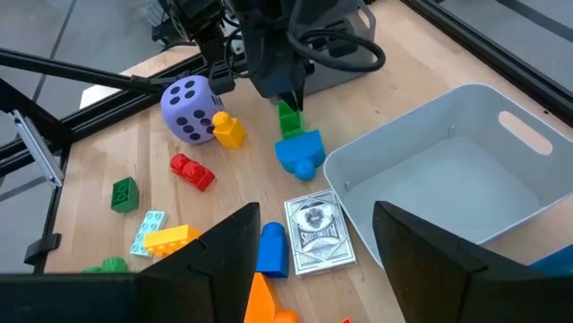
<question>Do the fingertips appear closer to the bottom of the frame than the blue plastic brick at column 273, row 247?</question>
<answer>no</answer>
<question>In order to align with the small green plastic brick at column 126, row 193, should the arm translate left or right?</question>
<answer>left</answer>
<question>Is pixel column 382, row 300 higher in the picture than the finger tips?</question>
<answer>no</answer>
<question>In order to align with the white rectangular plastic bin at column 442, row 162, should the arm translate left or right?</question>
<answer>right</answer>
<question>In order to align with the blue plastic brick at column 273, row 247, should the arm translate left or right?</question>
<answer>left</answer>
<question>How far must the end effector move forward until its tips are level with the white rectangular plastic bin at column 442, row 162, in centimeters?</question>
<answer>22.7 cm</answer>
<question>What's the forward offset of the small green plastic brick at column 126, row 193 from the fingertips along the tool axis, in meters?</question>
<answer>0.306 m</answer>
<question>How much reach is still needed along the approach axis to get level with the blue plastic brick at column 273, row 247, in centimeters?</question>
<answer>17.0 cm</answer>
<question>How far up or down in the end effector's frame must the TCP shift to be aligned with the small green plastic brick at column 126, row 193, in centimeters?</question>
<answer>down: 14.5 cm</answer>
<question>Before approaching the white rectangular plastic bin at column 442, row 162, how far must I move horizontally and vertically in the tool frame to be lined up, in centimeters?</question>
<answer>right: 17.4 cm; down: 6.5 cm</answer>
